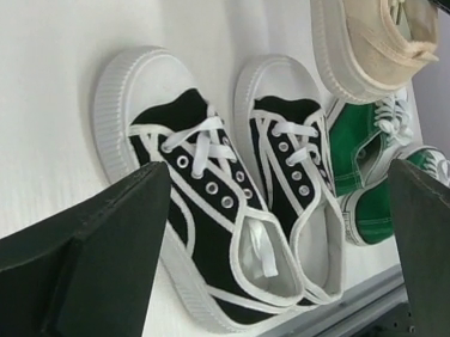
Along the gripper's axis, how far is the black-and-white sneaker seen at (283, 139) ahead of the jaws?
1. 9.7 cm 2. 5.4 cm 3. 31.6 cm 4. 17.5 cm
4.
